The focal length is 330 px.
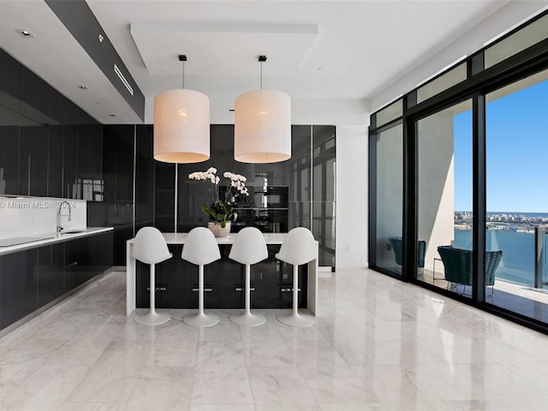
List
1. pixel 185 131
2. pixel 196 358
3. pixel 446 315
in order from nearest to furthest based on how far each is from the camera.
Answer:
pixel 196 358 → pixel 185 131 → pixel 446 315

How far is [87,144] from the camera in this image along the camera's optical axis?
15.2 ft

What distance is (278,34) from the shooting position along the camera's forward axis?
10.9 feet

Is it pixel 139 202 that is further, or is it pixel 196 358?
pixel 139 202

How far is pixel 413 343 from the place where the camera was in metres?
2.75

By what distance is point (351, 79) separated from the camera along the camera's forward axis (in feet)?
16.5

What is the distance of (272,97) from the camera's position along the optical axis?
3.06 m

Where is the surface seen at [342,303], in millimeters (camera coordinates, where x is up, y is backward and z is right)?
(-1157, -3901, 798)

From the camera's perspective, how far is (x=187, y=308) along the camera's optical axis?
3562 millimetres

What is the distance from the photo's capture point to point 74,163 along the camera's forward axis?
422cm

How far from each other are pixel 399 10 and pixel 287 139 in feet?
5.56

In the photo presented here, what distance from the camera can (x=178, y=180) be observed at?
5580mm

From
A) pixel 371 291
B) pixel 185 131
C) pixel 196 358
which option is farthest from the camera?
pixel 371 291

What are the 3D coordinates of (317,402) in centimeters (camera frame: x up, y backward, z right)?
(-114, -190, 25)

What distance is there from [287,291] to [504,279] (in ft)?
7.49

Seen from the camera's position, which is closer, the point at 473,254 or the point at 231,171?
the point at 473,254

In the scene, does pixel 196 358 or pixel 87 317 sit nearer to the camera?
pixel 196 358

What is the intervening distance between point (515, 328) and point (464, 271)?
2.96 ft

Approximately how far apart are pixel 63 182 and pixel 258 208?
296cm

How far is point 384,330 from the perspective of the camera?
3.06m

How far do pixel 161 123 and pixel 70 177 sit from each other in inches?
77.1

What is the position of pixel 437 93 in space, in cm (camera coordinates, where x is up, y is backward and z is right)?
(148, -441, 215)

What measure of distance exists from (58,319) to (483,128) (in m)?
4.89
